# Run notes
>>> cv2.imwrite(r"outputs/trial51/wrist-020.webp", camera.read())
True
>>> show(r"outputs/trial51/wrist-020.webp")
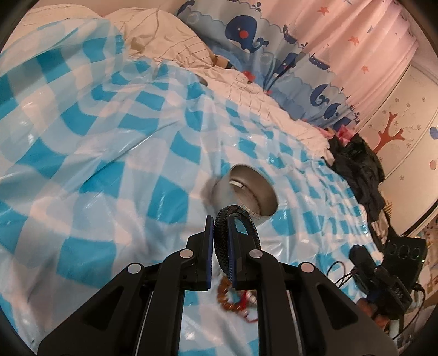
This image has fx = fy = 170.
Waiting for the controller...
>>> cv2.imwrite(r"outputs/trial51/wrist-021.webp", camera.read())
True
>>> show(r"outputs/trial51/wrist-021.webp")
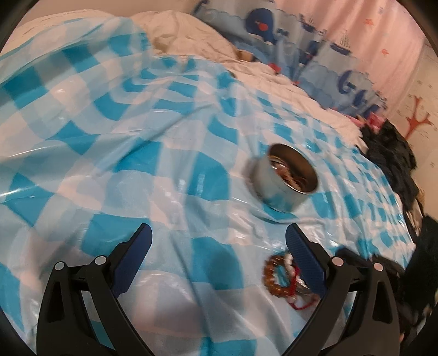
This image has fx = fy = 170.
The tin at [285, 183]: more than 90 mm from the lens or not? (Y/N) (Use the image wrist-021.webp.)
Y.
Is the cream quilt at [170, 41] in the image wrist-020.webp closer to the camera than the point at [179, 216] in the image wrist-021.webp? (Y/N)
N.
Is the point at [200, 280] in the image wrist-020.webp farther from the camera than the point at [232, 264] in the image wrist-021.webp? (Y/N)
N.
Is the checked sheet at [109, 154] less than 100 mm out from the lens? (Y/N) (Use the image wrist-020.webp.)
N.
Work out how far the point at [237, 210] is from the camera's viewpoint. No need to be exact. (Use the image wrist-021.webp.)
193 mm.
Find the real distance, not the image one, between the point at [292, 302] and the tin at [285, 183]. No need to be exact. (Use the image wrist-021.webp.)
142 mm.
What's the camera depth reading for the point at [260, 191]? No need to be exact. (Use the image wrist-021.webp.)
230 mm.
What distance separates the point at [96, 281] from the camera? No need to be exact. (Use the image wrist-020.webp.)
100 mm.
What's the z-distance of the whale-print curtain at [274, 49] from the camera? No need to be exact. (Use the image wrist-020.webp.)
782 mm.
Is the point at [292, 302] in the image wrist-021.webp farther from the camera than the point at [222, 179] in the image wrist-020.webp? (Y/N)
N.
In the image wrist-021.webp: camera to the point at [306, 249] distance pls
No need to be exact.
79 mm.
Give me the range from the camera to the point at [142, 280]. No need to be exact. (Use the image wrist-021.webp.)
104 mm.
